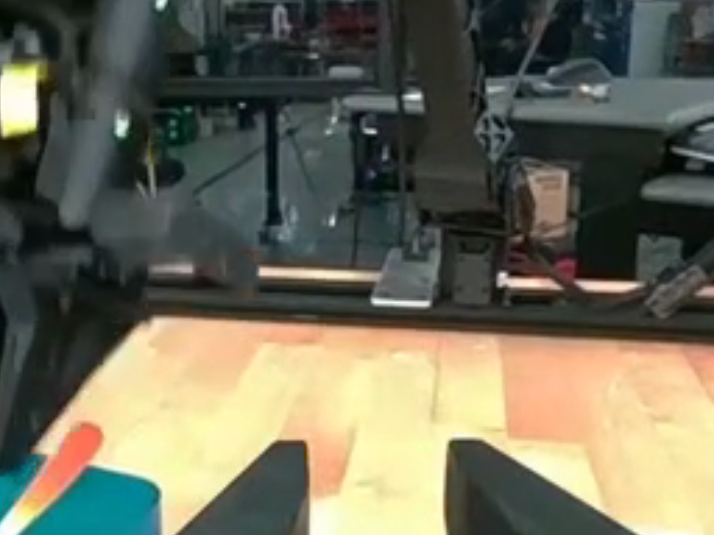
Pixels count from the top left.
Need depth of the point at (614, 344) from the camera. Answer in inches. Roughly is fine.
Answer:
29
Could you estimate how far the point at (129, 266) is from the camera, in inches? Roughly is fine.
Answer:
13
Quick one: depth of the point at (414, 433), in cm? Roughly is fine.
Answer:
57
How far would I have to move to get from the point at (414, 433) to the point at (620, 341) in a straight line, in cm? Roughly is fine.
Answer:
25
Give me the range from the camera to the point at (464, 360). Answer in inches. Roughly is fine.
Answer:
27
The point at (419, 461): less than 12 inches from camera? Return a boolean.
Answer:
false
